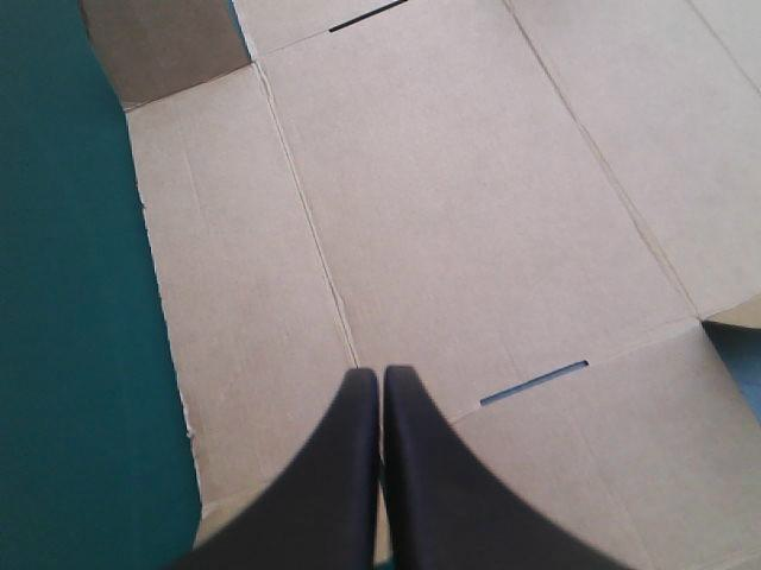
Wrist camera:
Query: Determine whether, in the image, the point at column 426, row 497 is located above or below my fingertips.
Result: Below.
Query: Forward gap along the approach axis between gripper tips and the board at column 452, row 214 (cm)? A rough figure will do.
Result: 23 centimeters.
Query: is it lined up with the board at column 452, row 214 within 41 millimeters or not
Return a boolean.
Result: False
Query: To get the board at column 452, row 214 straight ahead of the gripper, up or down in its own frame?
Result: Down.
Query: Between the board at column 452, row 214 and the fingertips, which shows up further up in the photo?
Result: The board at column 452, row 214.
